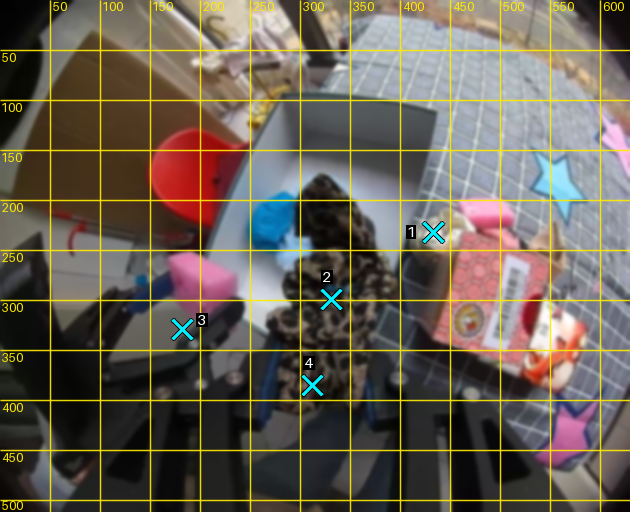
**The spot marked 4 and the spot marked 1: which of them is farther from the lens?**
The spot marked 1.

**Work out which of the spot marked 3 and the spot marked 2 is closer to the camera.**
The spot marked 2.

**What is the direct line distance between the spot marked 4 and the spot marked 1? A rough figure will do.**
20 cm.

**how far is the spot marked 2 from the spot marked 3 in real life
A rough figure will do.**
123 cm.

